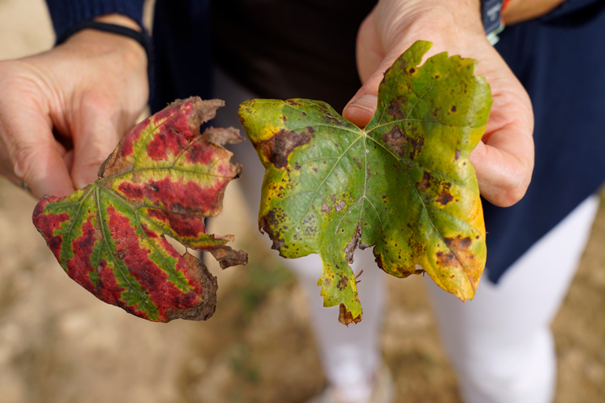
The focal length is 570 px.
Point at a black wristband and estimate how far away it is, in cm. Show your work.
Location: (119, 31)
Edges: (74, 25), (152, 54)
Apparent span = √((152 − 74)² + (54 − 25)²) = 83 px
Real span ≈ 6.2 cm
Depth = focal length × real span / apparent span = 570 × 6.2 / 83 = 42.6 cm
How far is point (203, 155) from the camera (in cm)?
28.0
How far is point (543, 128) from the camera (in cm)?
44.0
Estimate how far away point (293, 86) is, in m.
0.490
